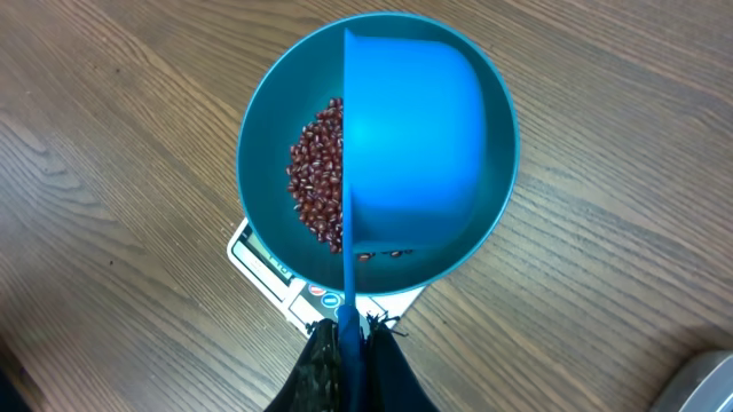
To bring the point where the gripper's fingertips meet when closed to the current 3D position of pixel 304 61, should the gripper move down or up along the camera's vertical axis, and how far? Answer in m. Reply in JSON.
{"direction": "up", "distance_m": 0.129}

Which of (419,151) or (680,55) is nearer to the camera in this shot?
(419,151)

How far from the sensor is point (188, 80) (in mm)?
380

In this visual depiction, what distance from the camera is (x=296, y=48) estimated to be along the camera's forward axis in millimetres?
234

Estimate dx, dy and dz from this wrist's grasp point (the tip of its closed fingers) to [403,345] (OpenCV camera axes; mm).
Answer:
(32, 77, 200)

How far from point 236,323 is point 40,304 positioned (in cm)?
23.9

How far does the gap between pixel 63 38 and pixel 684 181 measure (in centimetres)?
63.1

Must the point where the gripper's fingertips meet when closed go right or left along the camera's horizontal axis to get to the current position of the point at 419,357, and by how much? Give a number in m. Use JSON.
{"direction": "right", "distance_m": 0.045}

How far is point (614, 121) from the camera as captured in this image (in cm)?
27.6

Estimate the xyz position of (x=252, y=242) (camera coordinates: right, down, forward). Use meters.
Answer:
(-0.096, 0.033, 0.322)

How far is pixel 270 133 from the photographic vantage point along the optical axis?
0.258 meters

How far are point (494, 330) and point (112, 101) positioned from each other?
0.444 metres

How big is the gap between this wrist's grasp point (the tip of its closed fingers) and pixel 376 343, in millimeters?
20

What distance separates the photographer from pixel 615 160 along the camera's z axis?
27.3 centimetres

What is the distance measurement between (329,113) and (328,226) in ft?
0.276

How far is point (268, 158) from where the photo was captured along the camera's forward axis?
0.259 metres

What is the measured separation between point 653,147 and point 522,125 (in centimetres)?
9.1

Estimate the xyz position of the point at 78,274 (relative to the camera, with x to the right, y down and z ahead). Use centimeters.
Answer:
(-29.8, 7.3, 38.5)

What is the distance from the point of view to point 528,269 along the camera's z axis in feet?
0.914

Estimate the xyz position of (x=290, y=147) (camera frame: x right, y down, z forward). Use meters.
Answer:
(-0.054, -0.043, 0.277)

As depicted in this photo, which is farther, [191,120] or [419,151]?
[191,120]

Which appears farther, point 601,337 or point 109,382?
point 109,382

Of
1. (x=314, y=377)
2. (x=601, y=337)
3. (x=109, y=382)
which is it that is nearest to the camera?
(x=314, y=377)

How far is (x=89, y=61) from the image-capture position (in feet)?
1.372

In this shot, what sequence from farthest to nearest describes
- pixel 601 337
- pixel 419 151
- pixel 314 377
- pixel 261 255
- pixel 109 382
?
pixel 109 382, pixel 261 255, pixel 601 337, pixel 419 151, pixel 314 377

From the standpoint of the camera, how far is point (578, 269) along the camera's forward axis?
27.0 centimetres

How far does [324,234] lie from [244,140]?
0.274ft
